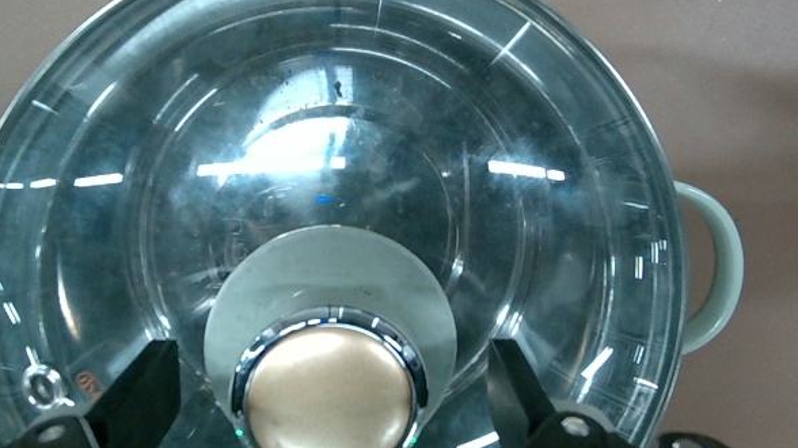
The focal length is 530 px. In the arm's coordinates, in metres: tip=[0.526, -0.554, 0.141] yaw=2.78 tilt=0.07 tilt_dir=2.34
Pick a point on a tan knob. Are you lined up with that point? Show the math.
Tan knob: at (329, 397)
Going straight down, the gripper lands at: (334, 350)
Offset right in the image: about -0.001 m
Offset up in the image: about 0.011 m (measured parallel to the ground, though from here the point appears below the landing spot)
Image right, in the arm's axes = (cos(yaw), sin(yaw)) = (cos(2.78), sin(2.78)) = (-0.935, 0.354)
Image up, in the arm's axes = (-sin(yaw), cos(yaw)) = (-0.354, -0.935)
Move = offset right * image right + offset up * image up = -0.001 * (-0.935, 0.354) + 0.011 * (-0.354, -0.935) = (-0.003, -0.011) m
Goal = tip + move = (0.526, -0.554) + (-0.003, -0.011) = (0.523, -0.565) m
Distance to move = sqrt((-0.003)^2 + (-0.011)^2) = 0.011 m
Lined up (within 0.02 m)? 0.011 < 0.02, so yes
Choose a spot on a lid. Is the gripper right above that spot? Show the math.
Lid: at (287, 84)
Going straight down, the gripper lands at: (334, 350)
Offset right in the image: about -0.015 m
Offset up in the image: about 0.083 m
Image right, in the arm's axes = (cos(yaw), sin(yaw)) = (cos(2.78), sin(2.78)) = (-0.935, 0.354)
Image up, in the arm's axes = (-sin(yaw), cos(yaw)) = (-0.354, -0.935)
Move = offset right * image right + offset up * image up = -0.015 * (-0.935, 0.354) + 0.083 * (-0.354, -0.935) = (-0.015, -0.083) m
Goal = tip + move = (0.526, -0.554) + (-0.015, -0.083) = (0.511, -0.637) m
Distance to move = sqrt((-0.015)^2 + (-0.083)^2) = 0.084 m
Lined up (within 0.02 m)? 0.084 >= 0.02, so no
